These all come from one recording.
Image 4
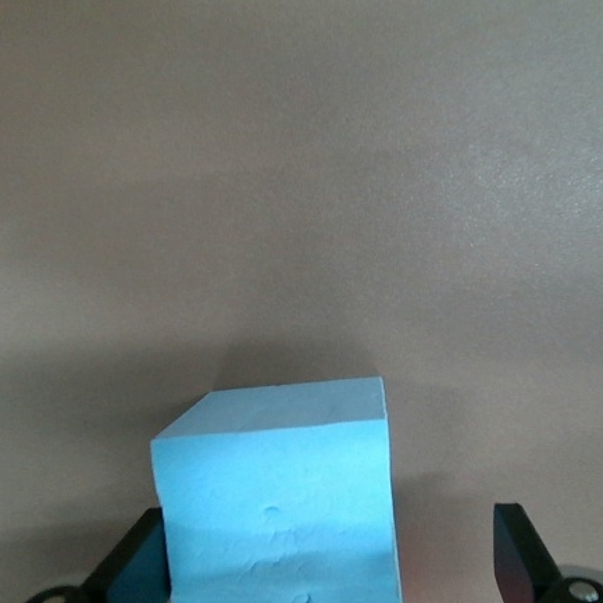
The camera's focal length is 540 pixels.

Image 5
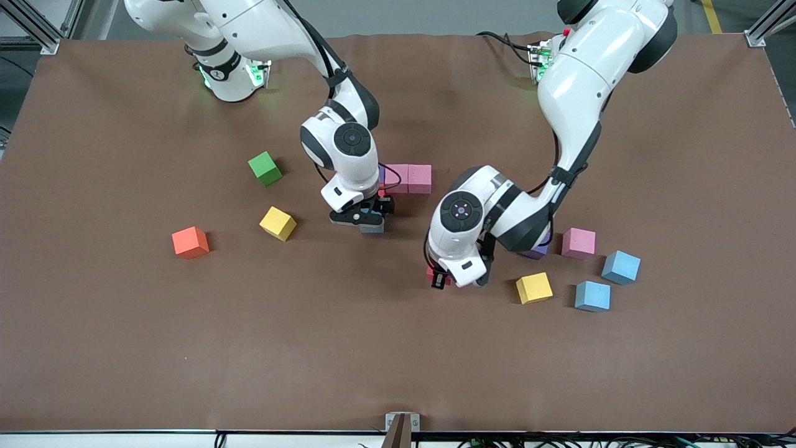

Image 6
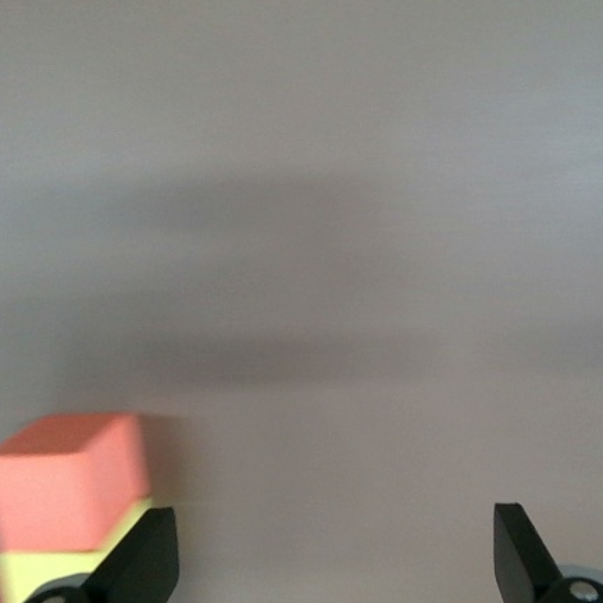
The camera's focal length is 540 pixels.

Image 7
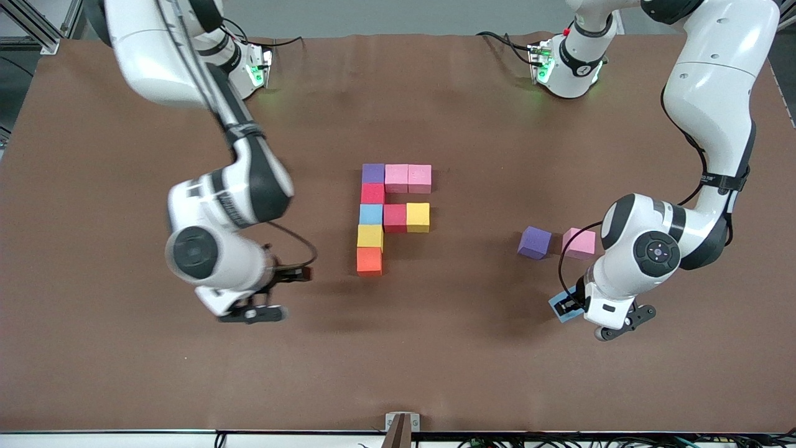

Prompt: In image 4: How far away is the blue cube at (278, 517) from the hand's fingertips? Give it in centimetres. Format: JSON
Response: {"result_cm": 3.5}

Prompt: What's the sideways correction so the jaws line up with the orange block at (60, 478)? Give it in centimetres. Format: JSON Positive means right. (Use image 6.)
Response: {"right_cm": -16.5}

